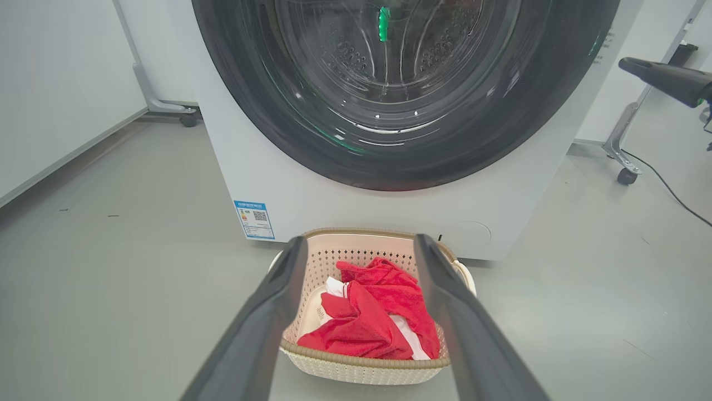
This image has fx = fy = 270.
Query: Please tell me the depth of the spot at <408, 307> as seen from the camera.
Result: around 0.433 metres
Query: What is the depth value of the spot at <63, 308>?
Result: around 0.424 metres
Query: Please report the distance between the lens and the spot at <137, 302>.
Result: around 0.457 metres
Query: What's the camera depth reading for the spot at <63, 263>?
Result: around 0.481 metres
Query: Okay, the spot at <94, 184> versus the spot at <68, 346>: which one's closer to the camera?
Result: the spot at <68, 346>
